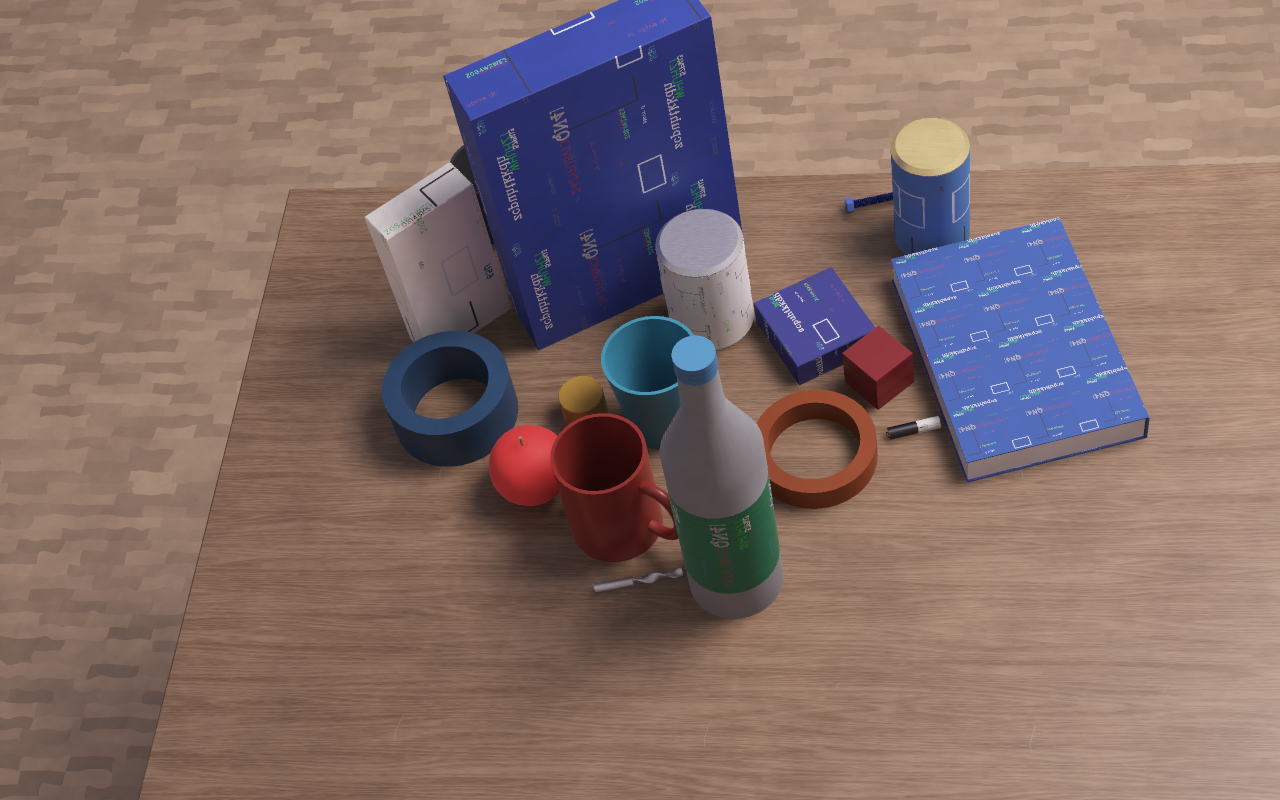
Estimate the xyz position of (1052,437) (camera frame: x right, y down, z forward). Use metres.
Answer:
(0.331, 0.030, 1.568)

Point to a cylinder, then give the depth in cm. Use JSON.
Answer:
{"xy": [581, 398], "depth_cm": 165.6}

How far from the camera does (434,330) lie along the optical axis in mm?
1711

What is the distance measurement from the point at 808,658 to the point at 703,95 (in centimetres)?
45.9

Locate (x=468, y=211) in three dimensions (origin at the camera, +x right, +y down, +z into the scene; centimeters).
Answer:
(-14.4, -15.8, 164.2)

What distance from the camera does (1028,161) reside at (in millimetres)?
2771

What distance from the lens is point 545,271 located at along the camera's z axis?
1.655 meters

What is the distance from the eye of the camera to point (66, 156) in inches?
119.86

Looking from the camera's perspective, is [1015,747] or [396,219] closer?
[1015,747]

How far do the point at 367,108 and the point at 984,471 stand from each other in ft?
5.483

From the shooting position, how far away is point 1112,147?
2.765m

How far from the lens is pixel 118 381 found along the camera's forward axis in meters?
2.765

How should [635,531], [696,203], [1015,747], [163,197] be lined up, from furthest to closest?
[163,197] > [696,203] > [635,531] > [1015,747]

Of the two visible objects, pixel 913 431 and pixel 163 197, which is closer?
pixel 913 431

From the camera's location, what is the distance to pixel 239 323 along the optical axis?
9.176 feet

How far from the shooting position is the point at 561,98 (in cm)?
151.6

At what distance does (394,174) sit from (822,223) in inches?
50.63

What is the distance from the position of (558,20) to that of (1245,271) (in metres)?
1.615

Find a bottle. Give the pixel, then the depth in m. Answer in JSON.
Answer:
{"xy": [719, 491], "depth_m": 1.395}
